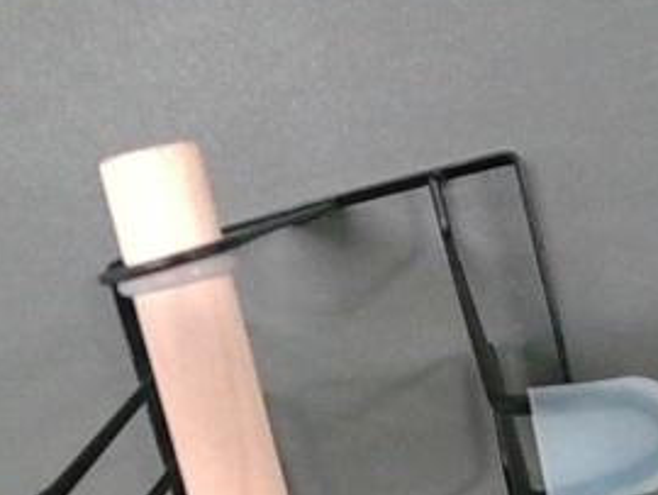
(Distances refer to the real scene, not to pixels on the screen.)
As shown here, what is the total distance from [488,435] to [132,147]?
0.467 ft

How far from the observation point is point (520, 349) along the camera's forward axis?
292mm

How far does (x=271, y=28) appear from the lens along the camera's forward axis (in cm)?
29.6

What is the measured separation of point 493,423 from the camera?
0.959 ft

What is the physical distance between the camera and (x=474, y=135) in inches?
11.46

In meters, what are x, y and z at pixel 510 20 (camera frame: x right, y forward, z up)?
(0.054, 0.289, 0.067)

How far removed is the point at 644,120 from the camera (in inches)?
11.28

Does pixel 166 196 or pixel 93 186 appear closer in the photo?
pixel 166 196

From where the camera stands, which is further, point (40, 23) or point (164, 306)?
point (40, 23)

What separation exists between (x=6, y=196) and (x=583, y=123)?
0.590 ft

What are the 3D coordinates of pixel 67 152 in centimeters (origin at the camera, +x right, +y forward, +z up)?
(-8.1, 30.3, 2.8)

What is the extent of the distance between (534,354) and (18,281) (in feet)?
0.541

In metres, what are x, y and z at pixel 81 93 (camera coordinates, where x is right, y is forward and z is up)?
(-0.075, 0.302, 0.046)

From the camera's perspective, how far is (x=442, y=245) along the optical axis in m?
0.293

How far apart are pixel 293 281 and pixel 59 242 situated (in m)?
0.075

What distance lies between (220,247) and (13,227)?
200 mm

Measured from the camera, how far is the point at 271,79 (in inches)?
11.66

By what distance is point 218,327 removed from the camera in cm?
12.2

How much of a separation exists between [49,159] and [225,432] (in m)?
0.202

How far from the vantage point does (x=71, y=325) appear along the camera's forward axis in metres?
0.304

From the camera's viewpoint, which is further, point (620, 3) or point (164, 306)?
point (620, 3)
